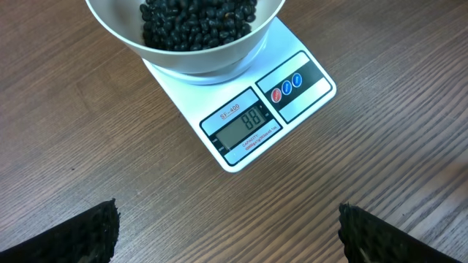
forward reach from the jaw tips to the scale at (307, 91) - 6.9in.
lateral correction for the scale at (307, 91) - Right.
